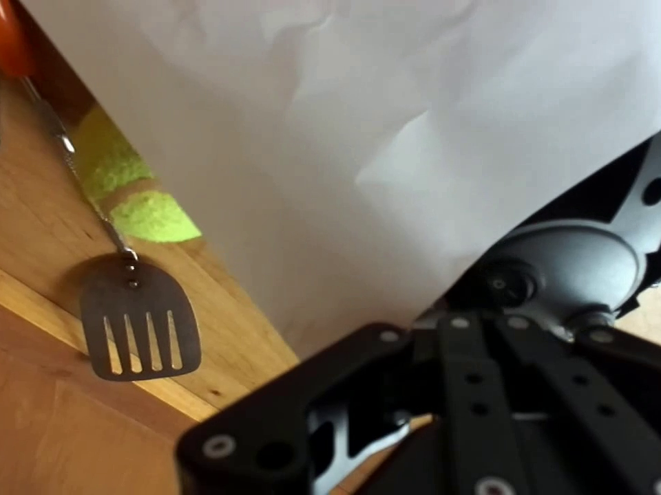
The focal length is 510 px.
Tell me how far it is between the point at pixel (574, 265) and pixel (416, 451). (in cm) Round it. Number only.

11

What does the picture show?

A slotted spatula and a partly hidden yellow-green fuzzy ball lie on a wooden surface beside a large sheet of white paper, with black gripper parts in the foreground.

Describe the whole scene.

A wrinkled white sheet covers much of the upper part of the view, partly hiding a yellow-green fuzzy ball that looks like a tennis ball. To the left, a dark slotted spatula with an orange-red handle lies on a wooden surface. Black mechanical gripper parts fill the bottom, and more black and grey equipment is visible at the right.

